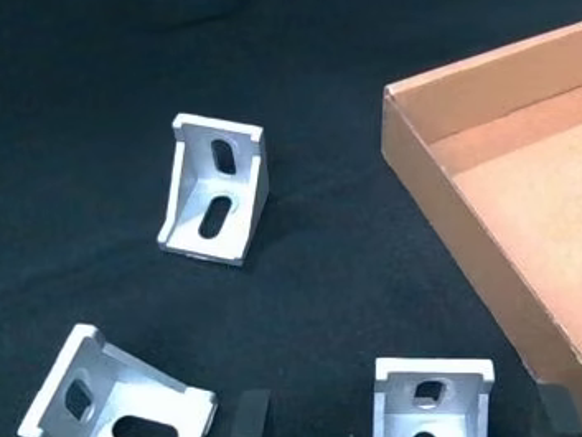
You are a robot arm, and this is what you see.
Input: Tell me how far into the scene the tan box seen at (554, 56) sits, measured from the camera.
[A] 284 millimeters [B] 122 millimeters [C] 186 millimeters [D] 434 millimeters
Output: A
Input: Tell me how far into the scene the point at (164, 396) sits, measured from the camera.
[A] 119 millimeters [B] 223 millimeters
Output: B
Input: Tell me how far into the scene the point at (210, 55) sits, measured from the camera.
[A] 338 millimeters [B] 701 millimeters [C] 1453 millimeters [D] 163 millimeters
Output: A
